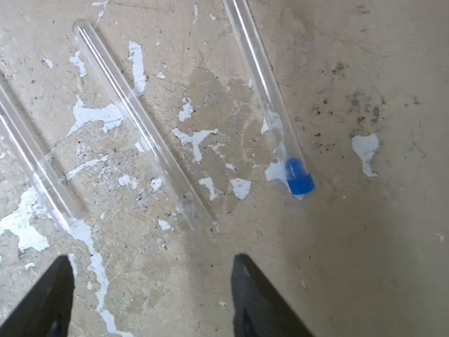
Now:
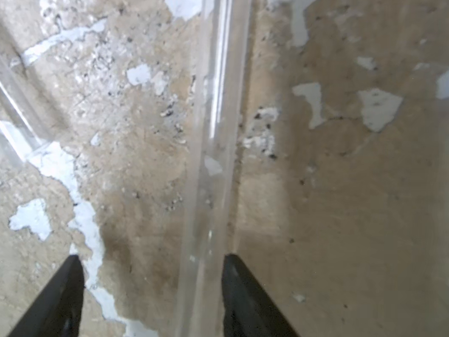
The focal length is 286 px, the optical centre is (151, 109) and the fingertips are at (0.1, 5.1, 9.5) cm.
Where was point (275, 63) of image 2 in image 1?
[189, 169]
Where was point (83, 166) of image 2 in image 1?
[96, 232]
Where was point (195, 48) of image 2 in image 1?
[150, 165]
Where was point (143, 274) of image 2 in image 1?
[130, 297]
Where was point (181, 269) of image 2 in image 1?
[153, 291]
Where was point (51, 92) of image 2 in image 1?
[80, 192]
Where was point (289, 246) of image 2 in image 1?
[211, 269]
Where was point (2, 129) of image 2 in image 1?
[54, 213]
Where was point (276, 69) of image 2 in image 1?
[189, 172]
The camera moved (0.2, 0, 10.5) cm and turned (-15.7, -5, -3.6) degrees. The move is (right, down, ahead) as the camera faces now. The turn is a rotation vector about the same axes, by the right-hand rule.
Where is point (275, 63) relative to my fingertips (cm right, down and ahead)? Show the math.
Match in image 1: (189, 169)
Lens distortion: small
Corrected for the turn = (189, 169) rotated by (15.7, 5, 3.6) degrees = (212, 93)
Parallax in x = 212 - 275 = -63 px
Pixels from centre = 212 - 151 = 61 px
Depth = (focal length * move right - pixels from centre * move ahead) / parallax = (286 * 0.2 - 61 * 10.5) / (-63) = (57.2 - 640.5) / (-63) = -583.3 / (-63) = 9.3 cm
Right of the camera = (x - centre x) * depth / focal length = (275 - 151) * 9.3 / 286 = 4.0 cm
Down from the camera = (y - centre y) * depth / focal length = (63 - 109) * 9.3 / 286 = -1.5 cm
Offset = (right, down, depth) - fingertips = (4.0, -1.5, 9.3) - (0.1, 5.1, 9.5) = (3.9, -6.6, -0.2) cm
Between the fingers? no
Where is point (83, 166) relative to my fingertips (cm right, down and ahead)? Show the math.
Match in image 1: (96, 232)
Lens distortion: small
Corrected for the turn = (96, 232) rotated by (15.7, 5, 3.6) degrees = (120, 144)
Parallax in x = 120 - 83 = 37 px
Pixels from centre = 120 - 151 = -31 px
Depth = (focal length * move right - pixels from centre * move ahead) / parallax = (286 * 0.2 - (-31) * 10.5) / 37 = (57.2 - (-325.5)) / 37 = 382.7 / 37 = 10.3 cm
Right of the camera: about -2.4 cm
Down from the camera: about 1.9 cm
Offset = (right, down, depth) - fingertips = (-2.4, 1.9, 10.3) - (0.1, 5.1, 9.5) = (-2.5, -3.2, 0.8) cm
Between the fingers? no
